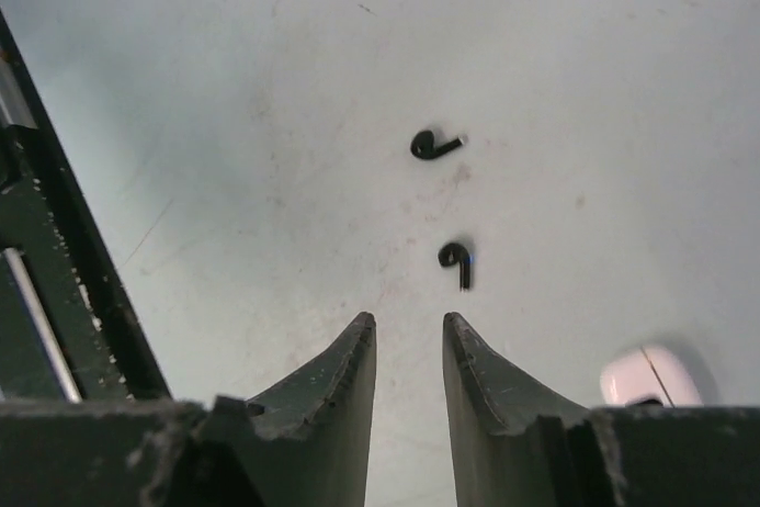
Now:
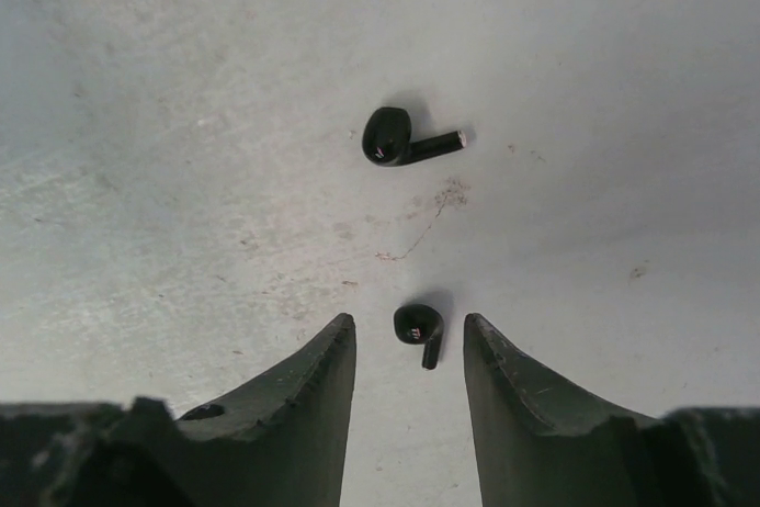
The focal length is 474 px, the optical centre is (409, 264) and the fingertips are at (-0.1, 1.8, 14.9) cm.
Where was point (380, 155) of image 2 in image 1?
[419, 152]
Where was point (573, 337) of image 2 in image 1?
[552, 253]
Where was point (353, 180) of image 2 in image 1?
[408, 174]
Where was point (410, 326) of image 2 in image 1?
[448, 254]
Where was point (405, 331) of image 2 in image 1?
[444, 258]
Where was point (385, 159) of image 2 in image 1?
[422, 156]
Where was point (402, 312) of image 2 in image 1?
[442, 250]
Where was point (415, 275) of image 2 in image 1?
[448, 227]
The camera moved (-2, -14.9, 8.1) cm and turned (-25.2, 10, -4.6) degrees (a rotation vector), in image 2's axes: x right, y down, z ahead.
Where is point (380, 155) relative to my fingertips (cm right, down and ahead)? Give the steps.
Same point in image 1: (419, 152)
Lens distortion: small
Corrected for the turn = (419, 152) rotated by (25.2, -10, 4.6) degrees = (348, -119)
Shift in y = -119 - 155 = -274 px
Pixels from centre = -119 - 264 = -383 px
Depth = (focal length * move down - pixels from centre * move ahead) / shift = (474 * (-14.9) - (-383) * 8.1) / (-274) = (-7062.6 - (-3102.3)) / (-274) = -3960.3 / (-274) = 14.5 cm
Right of the camera = (x - centre x) * depth / focal length = (380 - 409) * 14.5 / 474 = -0.9 cm
Down from the camera = (y - centre y) * depth / focal length = (155 - 264) * 14.5 / 474 = -3.3 cm
From the fingertips = (right, down, depth) - fingertips = (-0.9, -3.3, 14.5) - (-0.1, 1.8, 14.9) = (-0.8, -5.1, -0.4) cm
Is that point where the fingertips would close? no
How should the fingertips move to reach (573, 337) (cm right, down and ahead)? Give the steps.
Same point in image 1: (552, 253)
Lens distortion: small
Corrected for the turn = (552, 253) rotated by (25.2, -10, 4.6) degrees = (484, 42)
Shift in y = 42 - 337 = -295 px
Pixels from centre = 42 - 264 = -222 px
Depth = (focal length * move down - pixels from centre * move ahead) / shift = (474 * (-14.9) - (-222) * 8.1) / (-295) = (-7062.6 - (-1798.2)) / (-295) = -5264.4 / (-295) = 17.8 cm
Right of the camera = (x - centre x) * depth / focal length = (573 - 409) * 17.8 / 474 = 6.2 cm
Down from the camera = (y - centre y) * depth / focal length = (337 - 264) * 17.8 / 474 = 2.7 cm
From the fingertips = (right, down, depth) - fingertips = (6.2, 2.7, 17.8) - (-0.1, 1.8, 14.9) = (6.3, 0.9, 2.9) cm
Is that point where the fingertips would close? no
